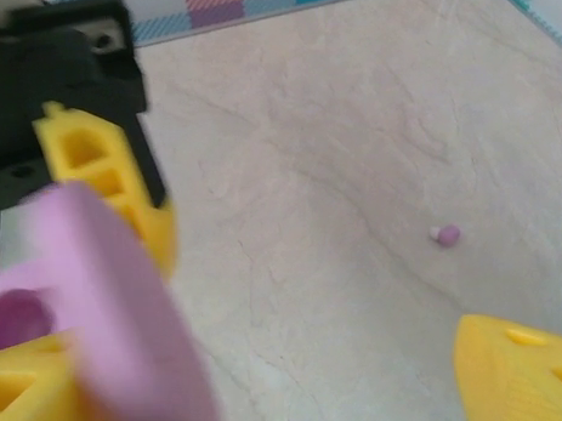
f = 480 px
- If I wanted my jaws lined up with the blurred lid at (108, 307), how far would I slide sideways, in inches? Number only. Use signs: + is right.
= -1.1
